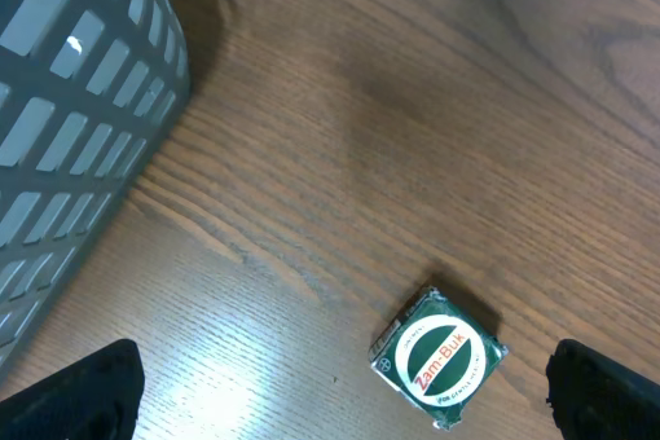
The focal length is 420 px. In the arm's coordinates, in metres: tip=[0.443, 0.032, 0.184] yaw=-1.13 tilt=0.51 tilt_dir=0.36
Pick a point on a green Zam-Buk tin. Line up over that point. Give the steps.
Green Zam-Buk tin: at (435, 356)
Where the gripper would land: (328, 280)
Gap right in the picture: about 0.068 m
Gap up in the picture: about -0.044 m
Picture right, in the arm's axes = (cos(yaw), sin(yaw)) = (cos(-1.13), sin(-1.13)) = (0.427, -0.904)
Picture up, in the arm's axes = (-sin(yaw), cos(yaw)) = (0.904, 0.427)
Move = gap right * picture right + gap up * picture up = 0.068 * (0.427, -0.904) + (-0.044) * (0.904, 0.427) = (-0.011, -0.080) m
Target = tip + move = (0.443, 0.032) + (-0.011, -0.080) = (0.432, -0.048) m
Length of the move = sqrt((-0.011)^2 + (-0.080)^2) = 0.081 m
Lined up already (within 0.02 m)? 0.081 >= 0.02, so no
